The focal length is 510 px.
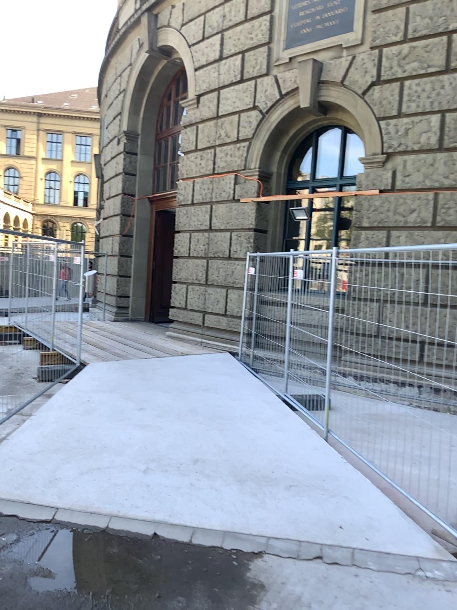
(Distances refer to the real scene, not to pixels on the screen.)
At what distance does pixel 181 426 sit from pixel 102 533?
1.79m

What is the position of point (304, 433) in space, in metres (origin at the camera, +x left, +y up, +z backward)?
(-0.76, -1.33, -4.99)

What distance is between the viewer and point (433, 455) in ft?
15.3

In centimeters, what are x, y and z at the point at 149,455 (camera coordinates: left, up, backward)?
(66, -134, -432)

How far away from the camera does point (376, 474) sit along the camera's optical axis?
432cm

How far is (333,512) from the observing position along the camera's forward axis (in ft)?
11.7

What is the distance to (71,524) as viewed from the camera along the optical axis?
3297 millimetres

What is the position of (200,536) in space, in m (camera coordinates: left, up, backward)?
(0.18, -1.52, -3.24)

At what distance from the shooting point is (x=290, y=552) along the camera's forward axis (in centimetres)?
311

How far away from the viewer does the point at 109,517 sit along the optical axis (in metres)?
3.36

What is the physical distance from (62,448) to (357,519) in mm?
2499

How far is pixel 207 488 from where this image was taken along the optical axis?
151 inches

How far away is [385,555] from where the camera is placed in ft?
10.3

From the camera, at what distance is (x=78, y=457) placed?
4.22 metres
